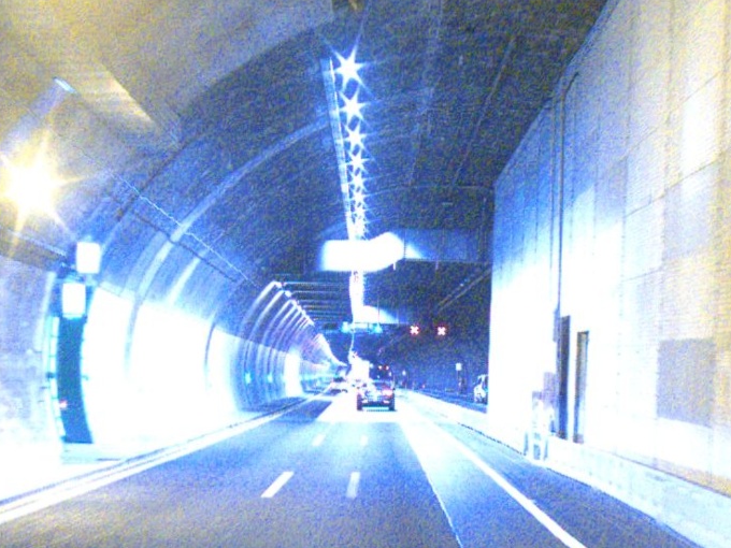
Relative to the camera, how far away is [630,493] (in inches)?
851

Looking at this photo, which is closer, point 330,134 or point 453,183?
point 330,134

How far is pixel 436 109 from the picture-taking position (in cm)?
4402

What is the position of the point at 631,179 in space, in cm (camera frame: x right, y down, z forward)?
(429, -143, 2787)

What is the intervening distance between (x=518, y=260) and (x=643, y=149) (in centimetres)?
2354

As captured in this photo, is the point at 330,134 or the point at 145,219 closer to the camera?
the point at 145,219

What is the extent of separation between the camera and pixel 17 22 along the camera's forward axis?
18.4m

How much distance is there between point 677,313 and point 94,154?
9047 millimetres

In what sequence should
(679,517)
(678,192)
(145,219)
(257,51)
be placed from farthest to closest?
(145,219) > (257,51) > (678,192) > (679,517)

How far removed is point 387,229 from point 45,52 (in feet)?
192

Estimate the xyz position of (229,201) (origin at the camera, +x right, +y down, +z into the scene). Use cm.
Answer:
(-342, -172, 4415)

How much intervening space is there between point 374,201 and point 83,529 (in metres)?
46.7

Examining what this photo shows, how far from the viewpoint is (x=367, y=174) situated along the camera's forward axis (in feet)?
180

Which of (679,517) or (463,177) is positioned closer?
(679,517)

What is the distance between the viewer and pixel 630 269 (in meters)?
27.6

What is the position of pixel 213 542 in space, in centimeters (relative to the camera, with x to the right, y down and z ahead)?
(-146, 245, 1659)

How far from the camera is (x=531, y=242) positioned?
46.3m

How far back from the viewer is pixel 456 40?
3506cm

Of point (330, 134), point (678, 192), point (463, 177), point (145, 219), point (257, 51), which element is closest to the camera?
point (678, 192)

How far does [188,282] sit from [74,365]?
43.6 feet

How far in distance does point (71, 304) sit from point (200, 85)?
18.3 ft

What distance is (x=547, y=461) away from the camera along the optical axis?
31.0 metres

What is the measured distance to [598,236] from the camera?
105 feet
